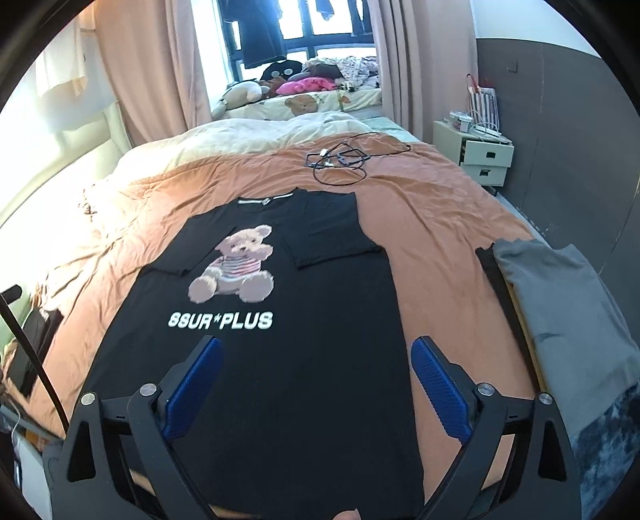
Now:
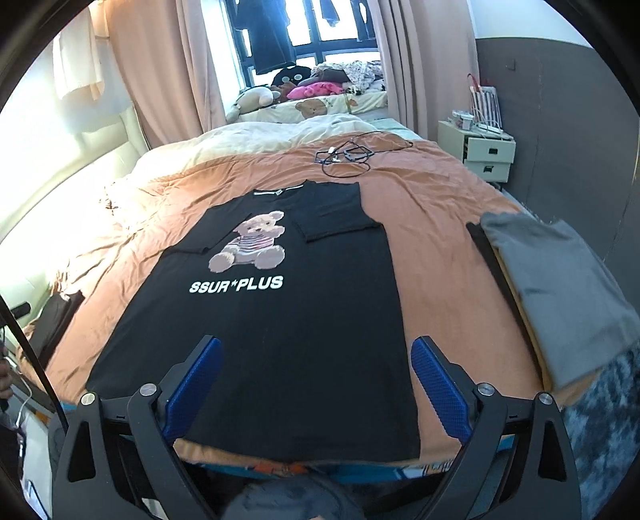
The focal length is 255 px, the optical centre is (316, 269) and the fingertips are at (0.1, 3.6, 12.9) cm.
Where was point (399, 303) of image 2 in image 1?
[405, 349]
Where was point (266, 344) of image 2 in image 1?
[257, 401]
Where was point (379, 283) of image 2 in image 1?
[383, 326]
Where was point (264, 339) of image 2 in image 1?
[255, 395]
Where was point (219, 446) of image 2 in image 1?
[217, 504]
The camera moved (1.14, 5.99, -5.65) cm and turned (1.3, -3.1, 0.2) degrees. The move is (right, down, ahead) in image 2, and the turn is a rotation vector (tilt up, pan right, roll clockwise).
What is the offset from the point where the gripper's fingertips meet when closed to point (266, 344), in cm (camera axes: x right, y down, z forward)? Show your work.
In image 1: (257, 401)
Lens distortion: too large to triangulate
Depth: about 32.4 cm
Right of the camera: about -6.7 cm
Down from the camera: about 9.9 cm
From the fingertips = (right, down, depth) - fingertips = (-6.7, 9.9, 32.4) - (0.1, 3.6, 12.9) = (-6.8, 6.3, 19.5) cm
Between the fingers? no
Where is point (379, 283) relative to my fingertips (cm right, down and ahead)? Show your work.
In image 1: (383, 326)
Lens distortion: small
Corrected for the turn = (383, 326) rotated by (-1.3, 3.1, -0.2) degrees = (399, 333)
Disparity in y = 333 - 283 = 50 px
Pixels from centre = 333 - 269 = 64 px
Depth = (focal length * move down - pixels from centre * move ahead) / disparity = (255 * 5.99 - 64 * (-5.65)) / 50 = (1527.45 - (-361.6)) / 50 = 1889.05 / 50 = 37.8 cm
Right of the camera: about 9.5 cm
Down from the camera: about 2.0 cm
From the fingertips = (right, down, depth) - fingertips = (9.5, 2.0, 37.8) - (0.1, 3.6, 12.9) = (9.4, -1.6, 24.9) cm
Between the fingers? no
